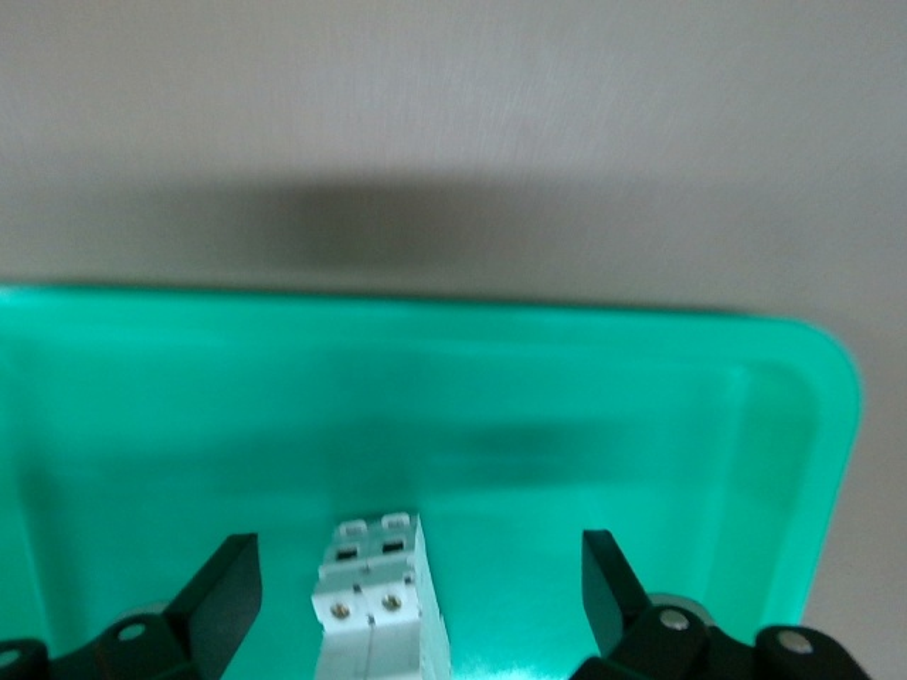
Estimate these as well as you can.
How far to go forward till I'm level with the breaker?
Around 0.019 m
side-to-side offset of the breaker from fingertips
0.015 m to the left
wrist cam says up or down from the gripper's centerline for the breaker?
Down
